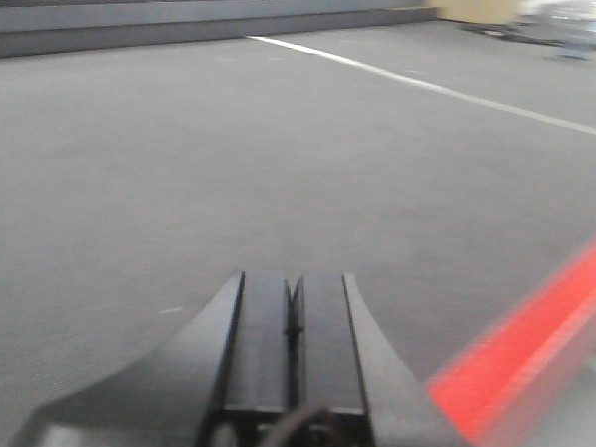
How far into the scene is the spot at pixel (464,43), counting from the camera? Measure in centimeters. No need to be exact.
129 cm
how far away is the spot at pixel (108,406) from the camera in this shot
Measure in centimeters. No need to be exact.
7 cm
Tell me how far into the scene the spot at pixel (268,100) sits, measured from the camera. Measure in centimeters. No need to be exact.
75 cm
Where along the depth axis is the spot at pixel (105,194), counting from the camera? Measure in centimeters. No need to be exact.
45 cm
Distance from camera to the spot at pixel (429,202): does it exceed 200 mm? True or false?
true
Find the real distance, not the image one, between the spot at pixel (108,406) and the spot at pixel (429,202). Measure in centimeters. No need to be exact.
44 cm
